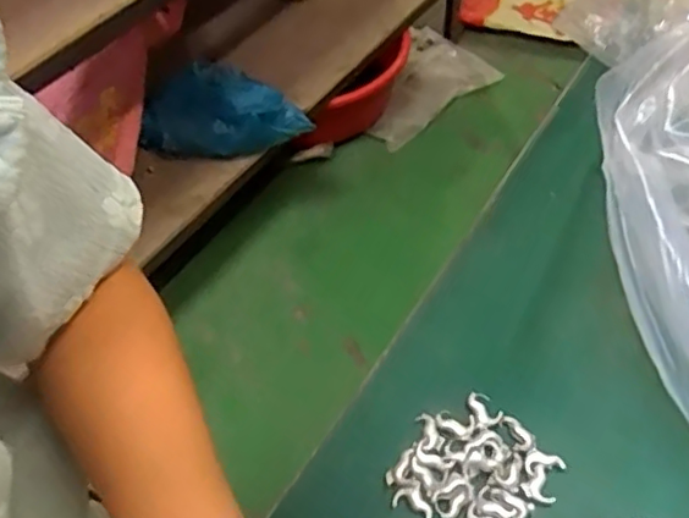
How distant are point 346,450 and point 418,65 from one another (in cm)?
140.1

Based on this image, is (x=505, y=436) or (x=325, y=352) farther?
(x=325, y=352)

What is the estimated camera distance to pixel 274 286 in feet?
4.436

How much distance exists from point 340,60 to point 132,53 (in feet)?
1.288

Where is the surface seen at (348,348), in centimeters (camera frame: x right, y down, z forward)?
(0.7, 15.3, 120.9)

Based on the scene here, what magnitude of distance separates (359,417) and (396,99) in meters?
1.267

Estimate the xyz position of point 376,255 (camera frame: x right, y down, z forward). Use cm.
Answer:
(6.1, -0.6, 134.1)

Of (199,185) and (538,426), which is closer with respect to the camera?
(538,426)

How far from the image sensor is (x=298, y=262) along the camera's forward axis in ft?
4.513

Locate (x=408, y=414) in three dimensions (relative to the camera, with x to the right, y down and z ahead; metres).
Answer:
(0.033, 0.080, 0.366)

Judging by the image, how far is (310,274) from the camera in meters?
1.327

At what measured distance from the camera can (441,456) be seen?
1.153 ft

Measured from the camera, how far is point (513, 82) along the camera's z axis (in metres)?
1.569

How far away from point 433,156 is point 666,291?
1.208 m

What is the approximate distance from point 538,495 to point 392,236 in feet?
3.386

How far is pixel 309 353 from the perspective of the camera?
48.21 inches

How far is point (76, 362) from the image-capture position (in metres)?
0.331

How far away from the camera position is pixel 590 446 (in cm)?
35.5

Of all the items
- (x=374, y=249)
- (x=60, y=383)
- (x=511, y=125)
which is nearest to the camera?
(x=60, y=383)

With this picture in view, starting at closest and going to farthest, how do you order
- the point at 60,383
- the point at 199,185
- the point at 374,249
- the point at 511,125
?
the point at 60,383, the point at 199,185, the point at 374,249, the point at 511,125

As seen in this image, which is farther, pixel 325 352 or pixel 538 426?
pixel 325 352

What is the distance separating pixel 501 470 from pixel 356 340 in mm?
868

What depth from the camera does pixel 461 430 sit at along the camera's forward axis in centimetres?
36.0
